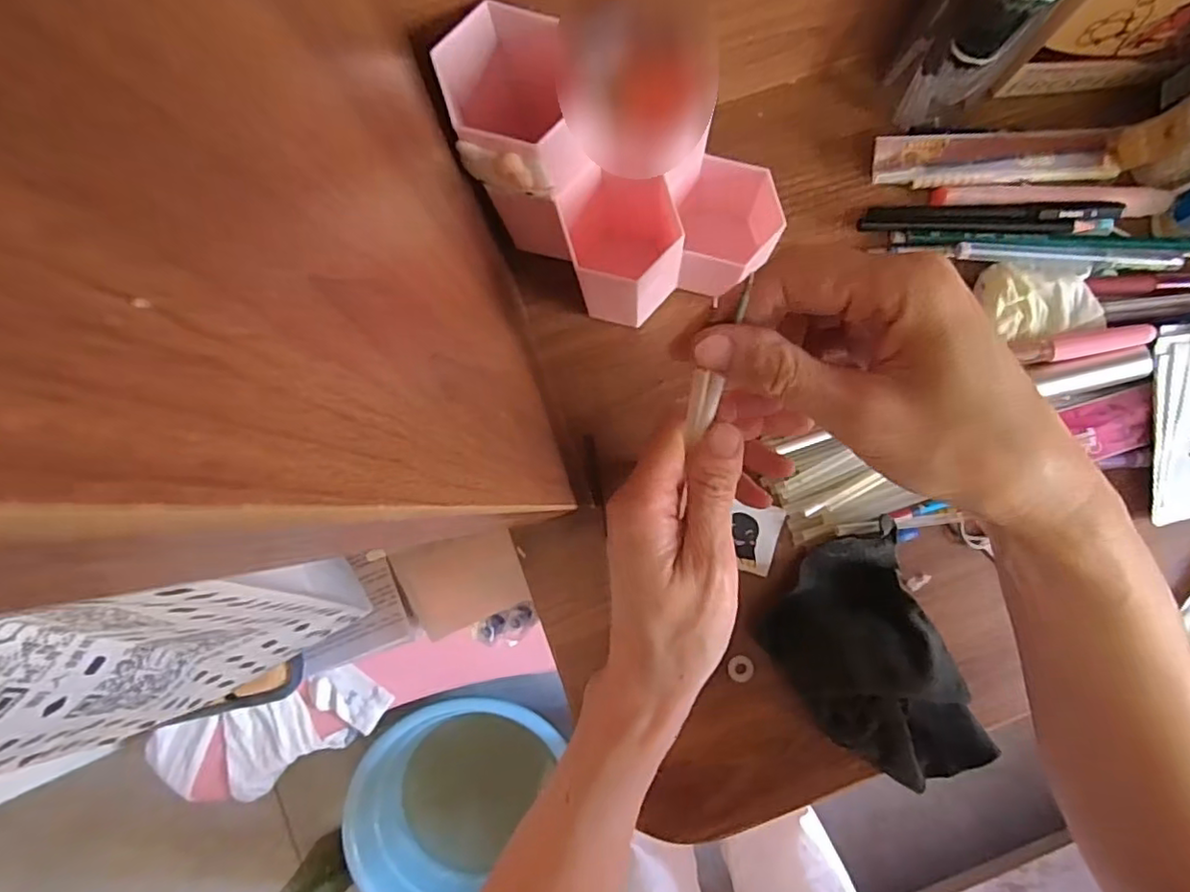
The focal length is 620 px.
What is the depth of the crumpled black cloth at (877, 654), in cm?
33.9
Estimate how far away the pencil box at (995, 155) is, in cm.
36.0
